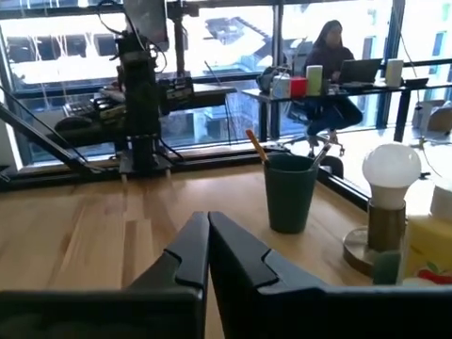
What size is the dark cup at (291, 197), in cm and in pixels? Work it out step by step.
Physical size ~ 12.0 cm
Endpoints: (291, 155), (291, 233)
Apparent size = 233 - 155 = 78 px
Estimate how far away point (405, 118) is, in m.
2.87
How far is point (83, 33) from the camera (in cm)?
331.7
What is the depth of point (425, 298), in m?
0.03
